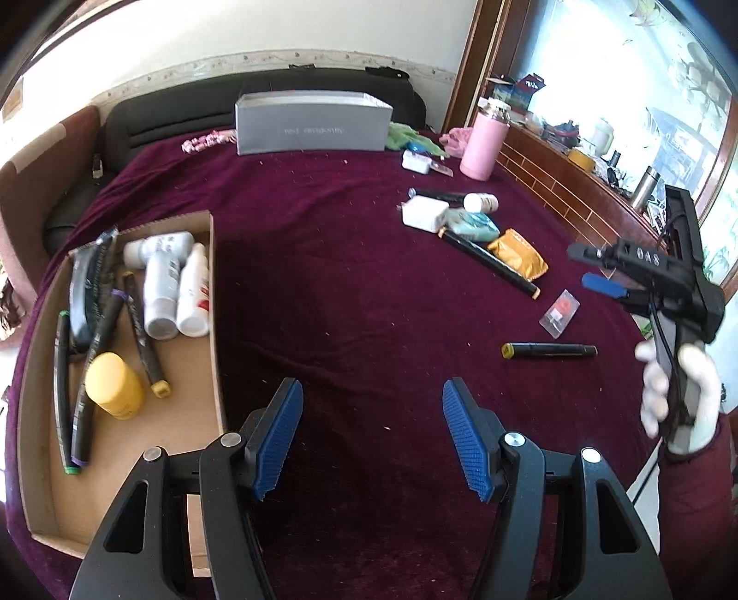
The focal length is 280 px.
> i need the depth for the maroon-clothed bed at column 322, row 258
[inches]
10.9
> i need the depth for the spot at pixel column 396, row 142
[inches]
20.7
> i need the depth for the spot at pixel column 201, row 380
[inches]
6.8
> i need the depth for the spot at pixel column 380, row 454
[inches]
6.7
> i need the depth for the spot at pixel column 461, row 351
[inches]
9.2
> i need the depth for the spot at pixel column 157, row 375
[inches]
6.0
